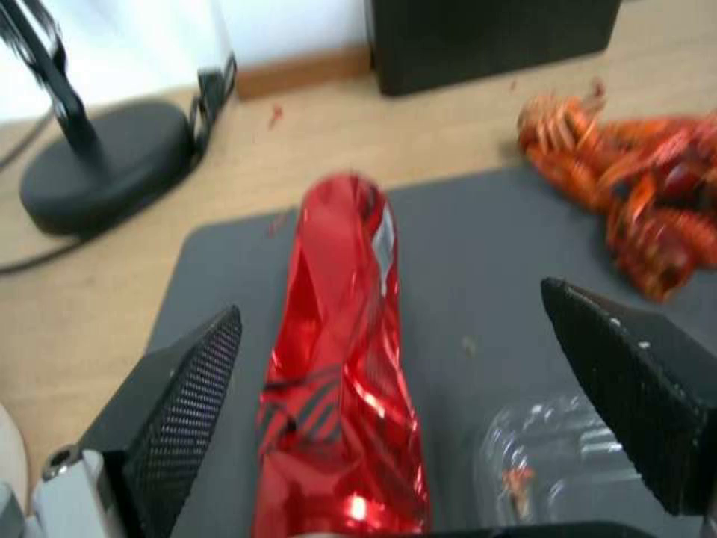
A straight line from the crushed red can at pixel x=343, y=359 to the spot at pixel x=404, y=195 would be 168 millimeters long.
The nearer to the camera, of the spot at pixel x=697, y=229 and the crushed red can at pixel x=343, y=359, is the crushed red can at pixel x=343, y=359.
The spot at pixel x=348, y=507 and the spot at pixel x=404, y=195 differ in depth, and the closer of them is the spot at pixel x=348, y=507.
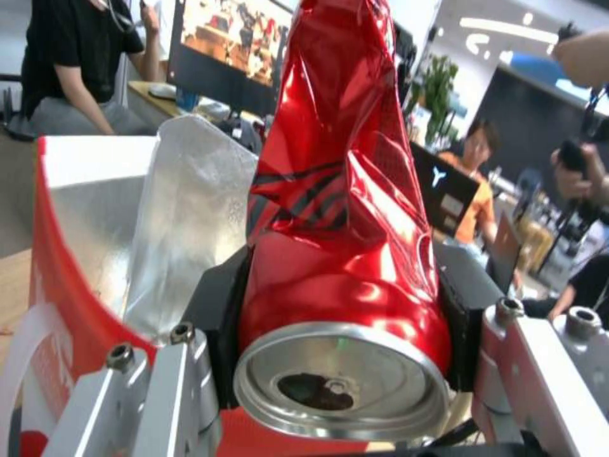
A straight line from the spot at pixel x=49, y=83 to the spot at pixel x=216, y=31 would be 966 millimeters long.
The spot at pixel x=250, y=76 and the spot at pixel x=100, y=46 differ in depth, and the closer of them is the spot at pixel x=250, y=76.
